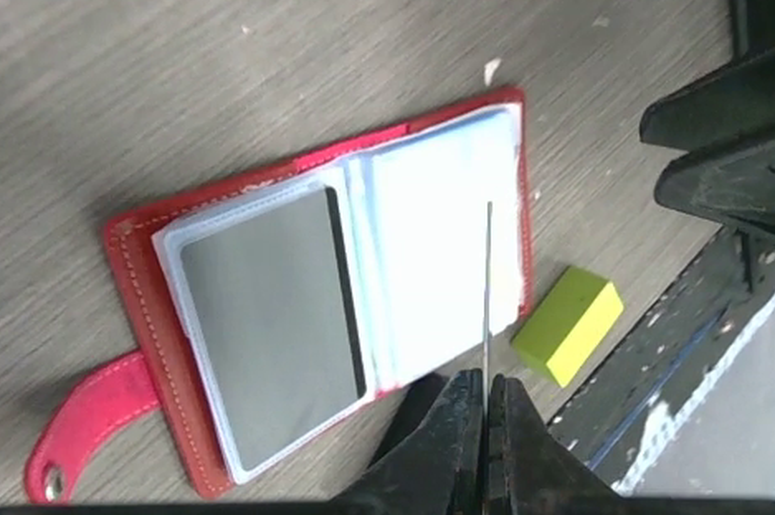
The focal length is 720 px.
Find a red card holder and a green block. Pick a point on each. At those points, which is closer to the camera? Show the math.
Red card holder: at (146, 382), depth ≈ 21.3 cm
Green block: at (569, 324), depth ≈ 32.8 cm
Comparison: 21.3 < 32.8
Closer to the camera: red card holder
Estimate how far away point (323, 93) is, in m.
0.22
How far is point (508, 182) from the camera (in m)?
0.28
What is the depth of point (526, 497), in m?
0.08
